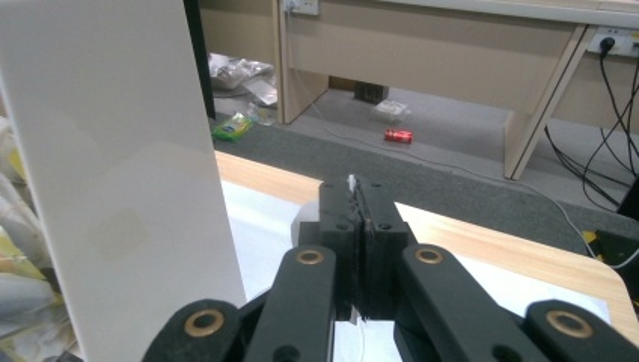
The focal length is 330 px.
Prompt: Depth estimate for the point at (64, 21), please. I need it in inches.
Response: ~3.6 in

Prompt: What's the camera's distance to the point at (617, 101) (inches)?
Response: ~46.8 in

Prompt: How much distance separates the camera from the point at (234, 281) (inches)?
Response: ~8.9 in

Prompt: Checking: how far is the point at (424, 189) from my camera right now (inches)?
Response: ~55.8 in

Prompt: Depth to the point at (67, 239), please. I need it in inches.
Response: ~4.2 in

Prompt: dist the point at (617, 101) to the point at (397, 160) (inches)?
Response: ~32.8 in

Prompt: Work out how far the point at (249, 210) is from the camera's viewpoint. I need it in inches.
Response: ~15.1 in

